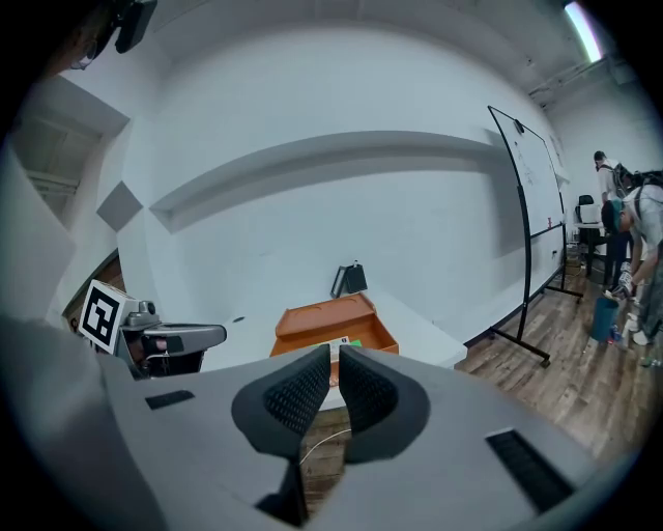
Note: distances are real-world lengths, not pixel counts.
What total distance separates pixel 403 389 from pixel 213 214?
1.103m

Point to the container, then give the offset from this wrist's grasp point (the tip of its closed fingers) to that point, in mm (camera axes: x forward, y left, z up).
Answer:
(333, 318), offset (298, -8, -86)

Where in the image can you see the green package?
(353,342)

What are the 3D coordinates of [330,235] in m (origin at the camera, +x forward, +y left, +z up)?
(0.849, 0.008, 0.168)

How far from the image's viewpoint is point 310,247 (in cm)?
84.7

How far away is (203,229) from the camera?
790 millimetres

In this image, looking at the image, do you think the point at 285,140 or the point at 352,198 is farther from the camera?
the point at 352,198

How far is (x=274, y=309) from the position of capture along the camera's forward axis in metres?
0.869

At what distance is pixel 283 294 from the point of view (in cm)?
86.3

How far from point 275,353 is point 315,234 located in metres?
0.646

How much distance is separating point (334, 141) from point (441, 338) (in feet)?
3.110

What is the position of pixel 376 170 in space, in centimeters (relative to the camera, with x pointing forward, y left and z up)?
(83.2, -26.2, 57.2)

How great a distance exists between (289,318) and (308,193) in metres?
0.669

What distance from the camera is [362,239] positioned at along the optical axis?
86.7cm

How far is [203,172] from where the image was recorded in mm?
602

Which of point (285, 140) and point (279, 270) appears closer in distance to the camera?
point (285, 140)

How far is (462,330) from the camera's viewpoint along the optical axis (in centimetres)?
106.3

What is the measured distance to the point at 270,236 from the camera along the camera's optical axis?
0.825m

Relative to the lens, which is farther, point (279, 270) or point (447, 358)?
point (279, 270)
